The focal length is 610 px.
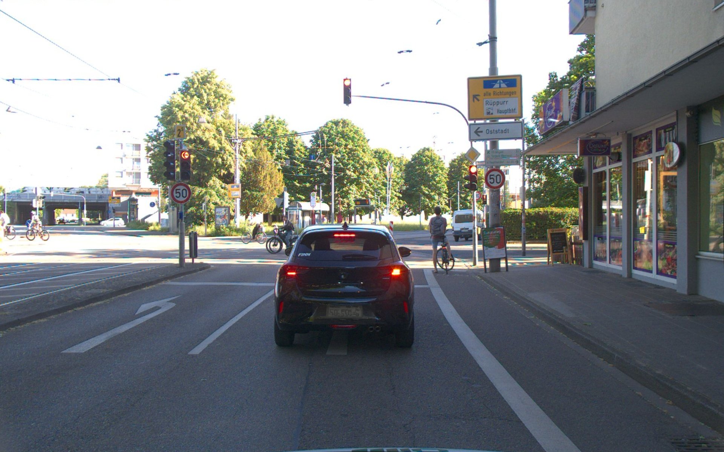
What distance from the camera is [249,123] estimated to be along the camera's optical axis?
61.5 meters

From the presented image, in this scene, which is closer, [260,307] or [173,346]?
[173,346]

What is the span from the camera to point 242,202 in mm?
65881

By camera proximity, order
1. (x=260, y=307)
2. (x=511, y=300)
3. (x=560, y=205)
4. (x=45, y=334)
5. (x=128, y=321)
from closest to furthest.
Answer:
(x=45, y=334), (x=128, y=321), (x=260, y=307), (x=511, y=300), (x=560, y=205)

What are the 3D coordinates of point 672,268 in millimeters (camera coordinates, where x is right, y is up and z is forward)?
(5888, -854, 11753)

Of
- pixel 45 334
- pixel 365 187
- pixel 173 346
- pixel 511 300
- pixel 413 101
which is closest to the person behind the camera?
pixel 173 346

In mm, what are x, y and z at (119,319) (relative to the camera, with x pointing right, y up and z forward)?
(-3738, -1402, 9167)

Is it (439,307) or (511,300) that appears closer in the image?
(439,307)

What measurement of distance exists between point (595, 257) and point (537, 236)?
808 inches

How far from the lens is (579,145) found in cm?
1374

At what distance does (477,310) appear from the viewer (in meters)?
10.3

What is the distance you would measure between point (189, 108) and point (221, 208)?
941 cm

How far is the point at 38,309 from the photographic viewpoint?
9358 millimetres

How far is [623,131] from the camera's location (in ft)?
45.7

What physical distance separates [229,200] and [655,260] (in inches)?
2077

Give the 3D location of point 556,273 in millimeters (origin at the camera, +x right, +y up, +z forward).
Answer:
(4715, -1208, 15198)

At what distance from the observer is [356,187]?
256ft

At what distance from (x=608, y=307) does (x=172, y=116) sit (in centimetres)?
5338

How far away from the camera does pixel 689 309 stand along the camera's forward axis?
29.6ft

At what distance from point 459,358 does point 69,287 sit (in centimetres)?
1006

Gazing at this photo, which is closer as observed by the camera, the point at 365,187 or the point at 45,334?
the point at 45,334

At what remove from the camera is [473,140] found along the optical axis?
17586 mm

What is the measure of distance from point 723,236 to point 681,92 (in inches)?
108
